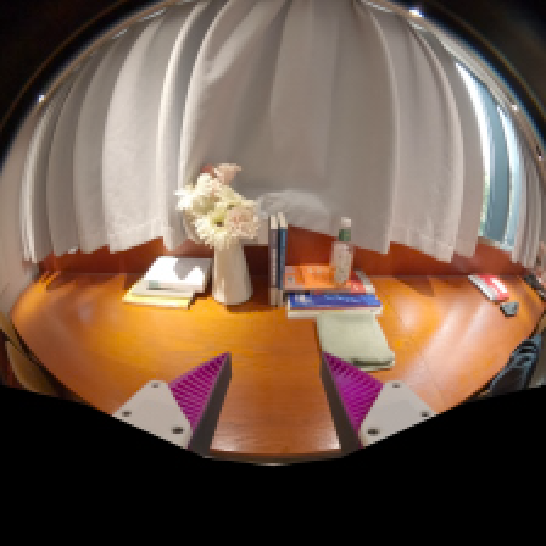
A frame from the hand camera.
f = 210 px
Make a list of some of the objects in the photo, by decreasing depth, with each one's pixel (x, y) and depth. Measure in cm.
orange book: [313, 276]; 68.1 cm
white book: [186, 274]; 66.2 cm
white book: [140, 288]; 65.2 cm
blue book: [298, 301]; 61.4 cm
yellow book: [181, 303]; 61.1 cm
white vase: [230, 279]; 60.5 cm
clear plastic bottle: [342, 249]; 58.0 cm
green folded cloth: [357, 337]; 50.0 cm
white flower: [220, 215]; 48.3 cm

